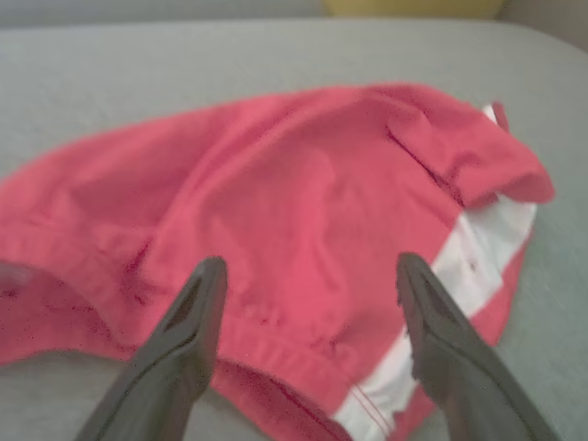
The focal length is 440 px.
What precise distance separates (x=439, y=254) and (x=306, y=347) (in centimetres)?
10.8

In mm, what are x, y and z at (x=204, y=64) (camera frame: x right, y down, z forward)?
(-69, -120, 339)

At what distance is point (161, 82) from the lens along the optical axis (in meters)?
0.309

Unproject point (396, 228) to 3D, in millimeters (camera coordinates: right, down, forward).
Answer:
(54, 4, 229)

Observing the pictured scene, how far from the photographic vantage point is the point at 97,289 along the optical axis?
0.152 meters

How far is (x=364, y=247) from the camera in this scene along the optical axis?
0.672ft

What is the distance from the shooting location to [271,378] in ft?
0.494

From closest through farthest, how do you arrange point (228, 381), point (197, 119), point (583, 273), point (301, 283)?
point (228, 381), point (301, 283), point (197, 119), point (583, 273)

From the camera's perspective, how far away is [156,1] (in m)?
0.541

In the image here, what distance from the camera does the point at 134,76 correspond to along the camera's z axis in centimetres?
31.1

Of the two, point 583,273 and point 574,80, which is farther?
point 574,80

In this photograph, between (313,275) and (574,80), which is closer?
(313,275)

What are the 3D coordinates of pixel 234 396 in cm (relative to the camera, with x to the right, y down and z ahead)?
(-2.2, 6.6, 16.1)

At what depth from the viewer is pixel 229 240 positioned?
7.08 inches

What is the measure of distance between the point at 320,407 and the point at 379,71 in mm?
307

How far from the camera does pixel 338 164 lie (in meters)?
0.235

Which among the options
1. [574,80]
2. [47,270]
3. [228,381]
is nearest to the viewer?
[47,270]

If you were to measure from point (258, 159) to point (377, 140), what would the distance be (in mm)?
90

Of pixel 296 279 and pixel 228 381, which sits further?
pixel 296 279

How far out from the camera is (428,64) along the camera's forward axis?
41.0cm

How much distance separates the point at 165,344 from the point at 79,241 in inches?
3.58

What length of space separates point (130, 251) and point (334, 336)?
0.085 m

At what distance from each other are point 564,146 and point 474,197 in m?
0.173
